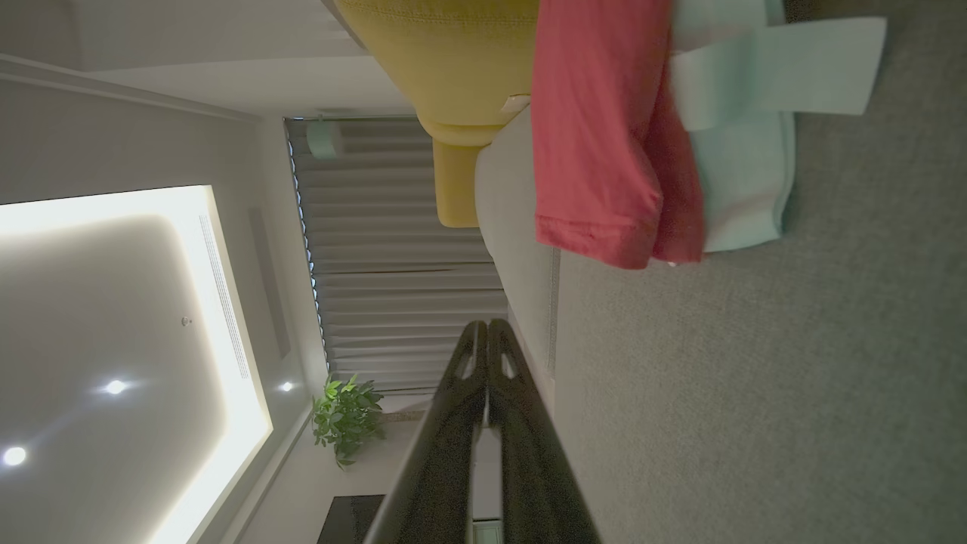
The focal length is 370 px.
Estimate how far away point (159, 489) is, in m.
2.394
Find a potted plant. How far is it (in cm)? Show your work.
Location: (347, 424)
Edge pixels: (313, 424), (380, 420)
Apparent size = sqrt((380 - 313)^2 + (424 - 420)^2) = 67 px
Physical size: about 63.0 cm
Depth = focal length * physical size / apparent size = 370 * 63.0 / 67 = 347.9 cm
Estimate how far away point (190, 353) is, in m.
2.712
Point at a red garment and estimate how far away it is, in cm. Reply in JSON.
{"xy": [616, 174], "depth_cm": 16.1}
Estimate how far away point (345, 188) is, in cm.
371.4
